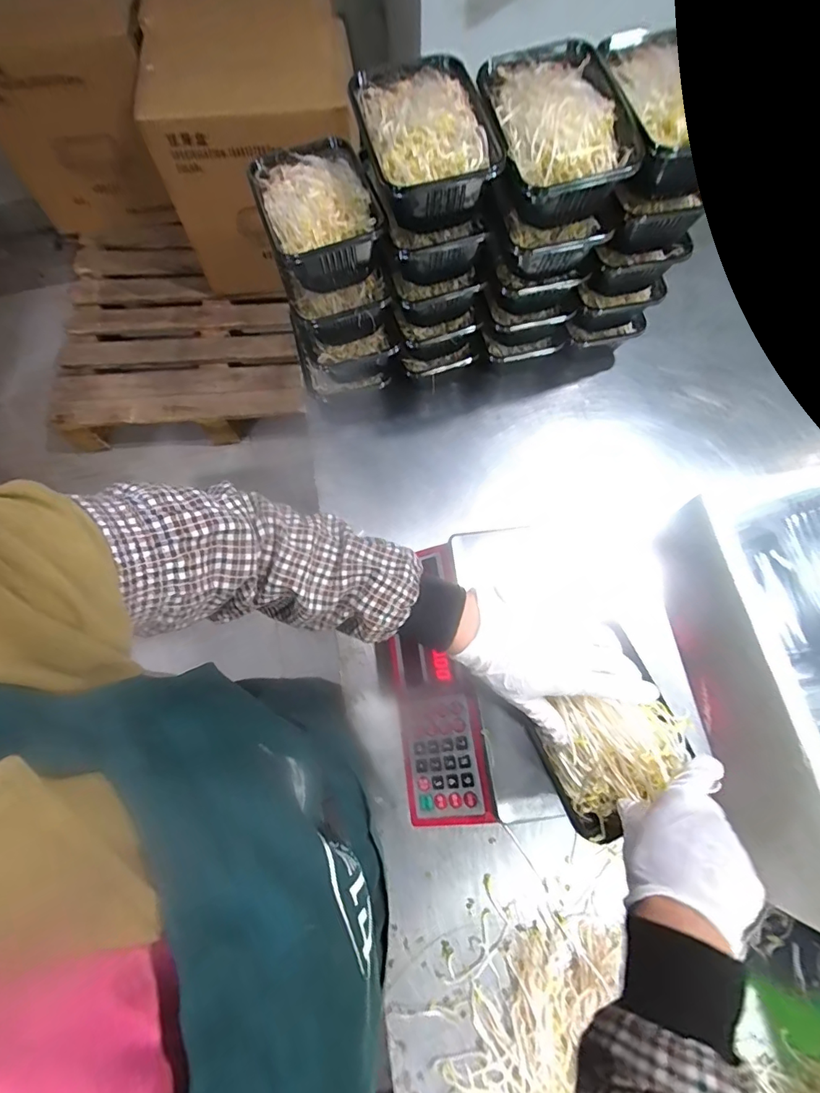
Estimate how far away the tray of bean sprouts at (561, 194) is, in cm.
48.8
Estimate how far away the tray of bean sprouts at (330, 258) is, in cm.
53.1
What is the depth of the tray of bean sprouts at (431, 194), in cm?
49.0
